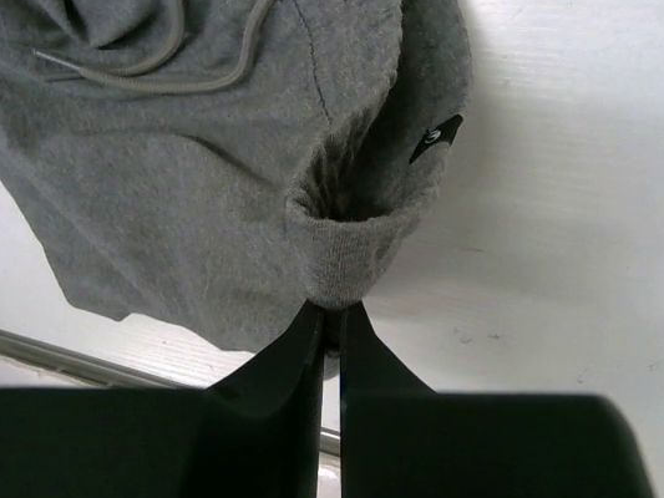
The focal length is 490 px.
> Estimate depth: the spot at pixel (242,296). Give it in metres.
0.278
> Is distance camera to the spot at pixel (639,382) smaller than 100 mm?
No.
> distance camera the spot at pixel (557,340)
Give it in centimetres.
24.5
